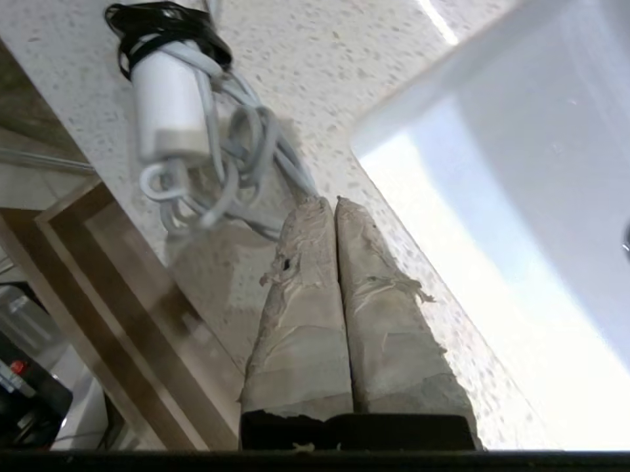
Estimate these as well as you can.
Q1. how far away is the sink @ (530, 163) from the camera in this shot
A: 85.9 centimetres B: 19.8 centimetres C: 41.3 centimetres D: 178.8 centimetres
A1. C

Q2. how far is the sink @ (530, 163) from the spot at (41, 123) in real life
A: 148.9 centimetres B: 104.0 centimetres C: 305.1 centimetres D: 213.1 centimetres
A2. B

Q3. Can you measure the spot at (506, 148) to the spot at (550, 279)?
A: 13.3 centimetres B: 18.9 centimetres
A3. A

Q4. Tell me if the spot at (506, 148) is farther away than the spot at (41, 123).
A: No B: Yes
A4. A

Q5. What depth does the camera see the spot at (565, 170) at?
A: 41.5 centimetres B: 23.2 centimetres
A5. A

Q6. What's the depth of the spot at (72, 93) in this frame?
A: 24.6 centimetres B: 11.3 centimetres C: 5.2 centimetres
A6. A

